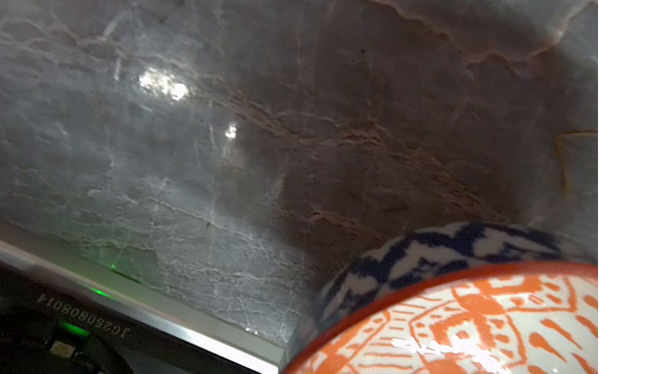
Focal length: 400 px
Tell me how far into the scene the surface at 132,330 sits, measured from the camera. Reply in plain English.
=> Close to 6.1 in.
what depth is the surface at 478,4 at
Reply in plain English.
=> I'd say 4.2 in.
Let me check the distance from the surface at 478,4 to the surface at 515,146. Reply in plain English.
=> About 1.6 in apart.
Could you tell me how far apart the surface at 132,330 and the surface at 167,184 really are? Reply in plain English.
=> About 2.4 in apart.
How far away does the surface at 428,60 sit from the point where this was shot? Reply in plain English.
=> About 4.4 in from the camera.
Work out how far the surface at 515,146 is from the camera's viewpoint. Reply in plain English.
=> 4.8 in, roughly.
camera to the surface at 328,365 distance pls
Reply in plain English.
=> That's 5.0 in.
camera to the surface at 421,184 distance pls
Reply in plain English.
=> I'd say 5.0 in.
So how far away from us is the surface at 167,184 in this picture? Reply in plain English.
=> Roughly 5.1 in from the viewpoint.
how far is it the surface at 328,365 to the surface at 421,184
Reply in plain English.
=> About 2.5 in, straight-line.
